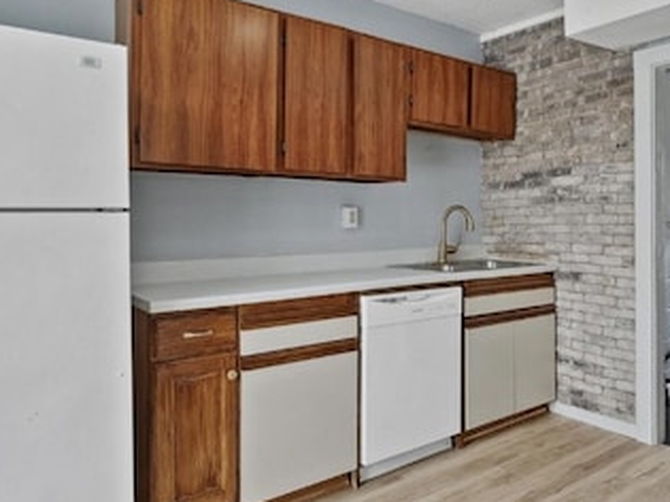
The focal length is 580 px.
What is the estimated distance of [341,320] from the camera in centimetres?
268

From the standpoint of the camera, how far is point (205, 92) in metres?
2.56

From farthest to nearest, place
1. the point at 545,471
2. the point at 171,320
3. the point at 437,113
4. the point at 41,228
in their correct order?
the point at 437,113, the point at 545,471, the point at 171,320, the point at 41,228

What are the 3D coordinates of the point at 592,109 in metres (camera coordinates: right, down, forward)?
(1.53, -0.84, 3.19)

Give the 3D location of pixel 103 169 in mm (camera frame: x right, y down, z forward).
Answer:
(-694, -260, 1929)

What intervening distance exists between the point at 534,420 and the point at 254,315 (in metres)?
1.99

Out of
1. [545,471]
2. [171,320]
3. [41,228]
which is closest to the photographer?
[41,228]

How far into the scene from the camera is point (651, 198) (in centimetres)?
290

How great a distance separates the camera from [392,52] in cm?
310

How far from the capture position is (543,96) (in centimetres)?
350

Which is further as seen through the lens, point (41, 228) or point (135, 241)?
point (135, 241)

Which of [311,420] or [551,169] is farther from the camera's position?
[551,169]

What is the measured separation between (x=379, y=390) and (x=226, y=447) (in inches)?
28.9

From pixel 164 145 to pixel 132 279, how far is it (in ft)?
2.17

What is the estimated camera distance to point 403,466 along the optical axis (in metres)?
2.96

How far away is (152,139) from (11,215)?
76cm

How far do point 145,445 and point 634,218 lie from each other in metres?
2.59

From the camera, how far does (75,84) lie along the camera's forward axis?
1881mm

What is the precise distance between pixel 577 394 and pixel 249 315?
2.13 m

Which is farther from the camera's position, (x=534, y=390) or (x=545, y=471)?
(x=534, y=390)

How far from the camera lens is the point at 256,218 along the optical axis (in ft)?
10.3

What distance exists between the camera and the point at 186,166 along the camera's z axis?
102 inches

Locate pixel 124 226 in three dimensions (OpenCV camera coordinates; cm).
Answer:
(-64, -8, 198)
